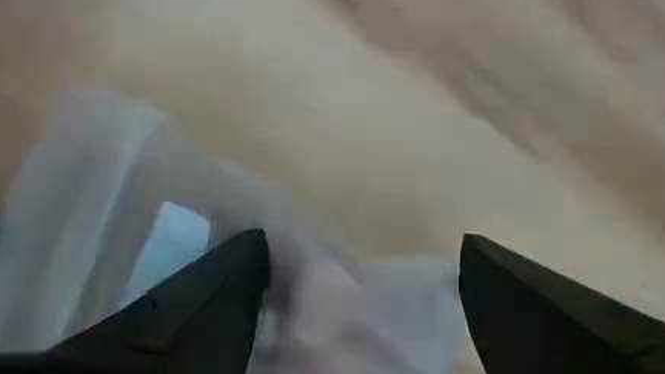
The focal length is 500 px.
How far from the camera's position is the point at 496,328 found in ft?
0.296

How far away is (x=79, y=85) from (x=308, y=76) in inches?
1.79

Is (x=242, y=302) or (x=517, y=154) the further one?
(x=517, y=154)

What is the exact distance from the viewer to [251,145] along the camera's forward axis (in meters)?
0.104

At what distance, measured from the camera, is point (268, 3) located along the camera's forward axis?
10.1 cm

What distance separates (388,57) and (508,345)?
62 millimetres

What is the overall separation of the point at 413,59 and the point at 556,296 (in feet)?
0.191

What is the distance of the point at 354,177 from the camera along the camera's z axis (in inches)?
4.35

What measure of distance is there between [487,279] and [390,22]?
5.7cm

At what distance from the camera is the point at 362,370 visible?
0.384ft

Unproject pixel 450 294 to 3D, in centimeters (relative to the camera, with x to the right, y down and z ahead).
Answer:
(2.8, 2.6, 12.1)

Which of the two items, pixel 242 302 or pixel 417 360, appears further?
pixel 417 360

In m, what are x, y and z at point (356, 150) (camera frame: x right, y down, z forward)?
(0.005, -0.008, 0.110)

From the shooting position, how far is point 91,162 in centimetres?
9.6

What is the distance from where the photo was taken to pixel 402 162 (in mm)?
113

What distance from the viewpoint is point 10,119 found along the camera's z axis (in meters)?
0.091
